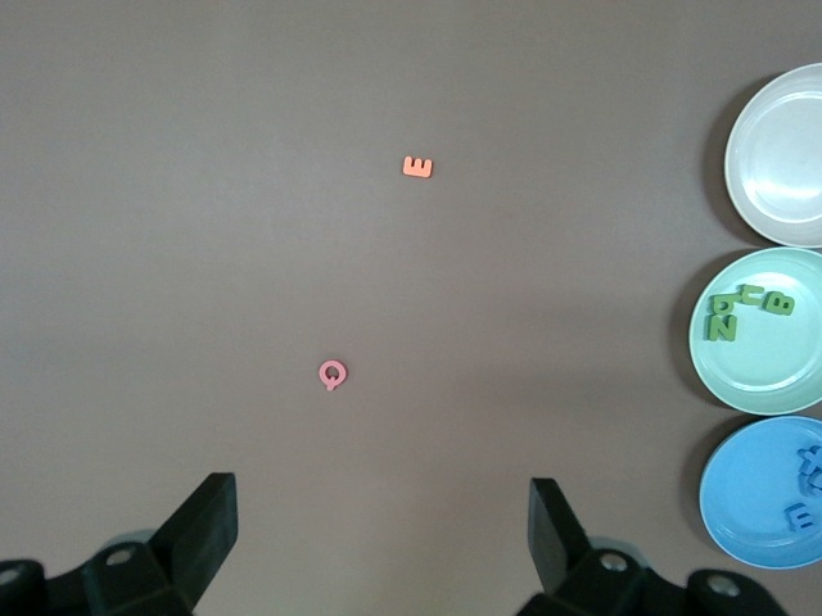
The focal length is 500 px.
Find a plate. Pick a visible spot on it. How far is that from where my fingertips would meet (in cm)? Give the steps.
Where the fingertips would meet: at (383, 501), depth ≈ 16.4 cm
Plate: at (766, 372), depth ≈ 59.8 cm
Ahead = object depth − fingertip depth = 59.8 − 16.4 = 43.4 cm
Right of the fingertips ≈ 43.6 cm
Down from the fingertips ≈ 1.0 cm
Straight-line distance = √(ahead² + right² + down²) = √(43.4² + 43.6² + 1.0²) = 61.5 cm
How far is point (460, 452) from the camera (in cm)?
63.5
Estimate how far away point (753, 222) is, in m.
0.559
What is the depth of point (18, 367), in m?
0.644
